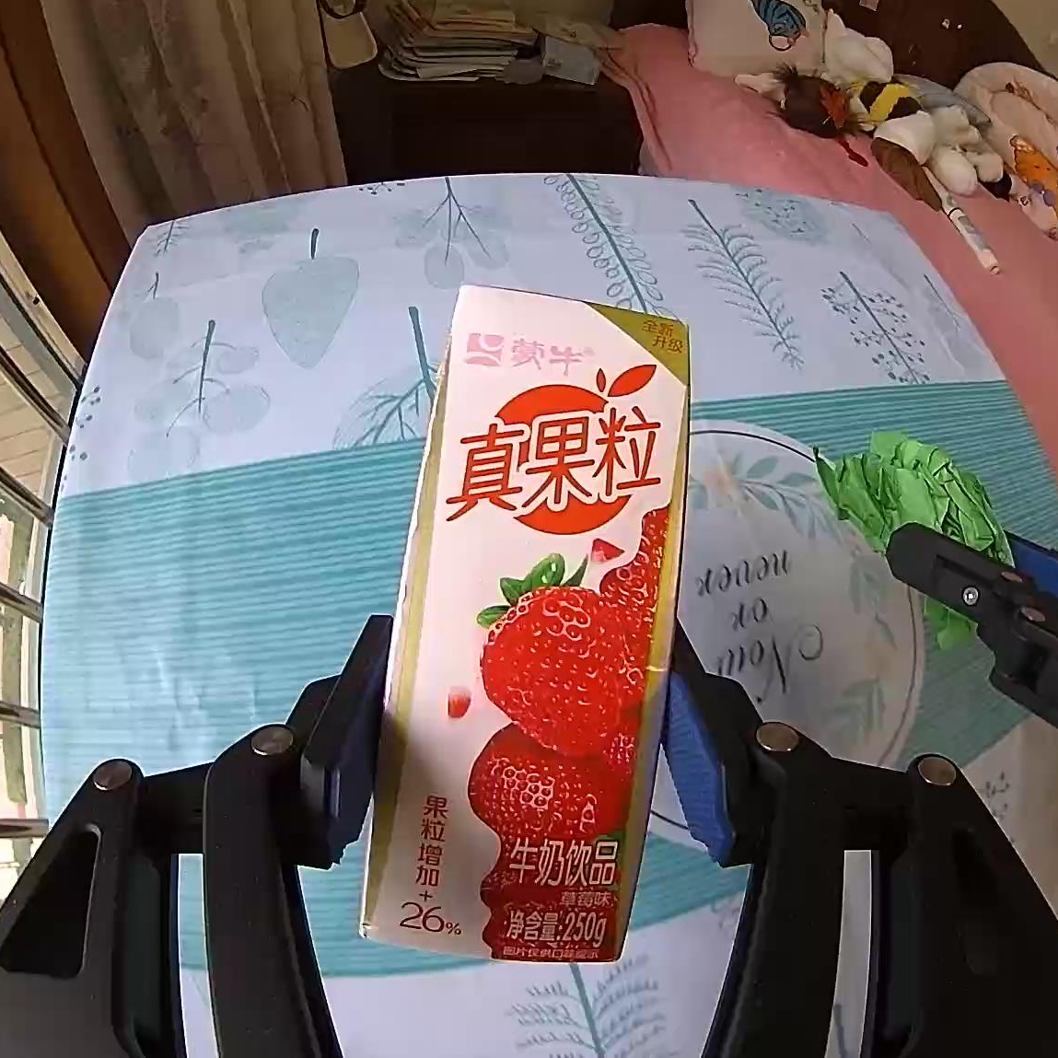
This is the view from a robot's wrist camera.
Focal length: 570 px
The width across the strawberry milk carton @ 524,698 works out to 4.7 centimeters.
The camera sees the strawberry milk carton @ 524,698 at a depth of 9.1 centimeters.
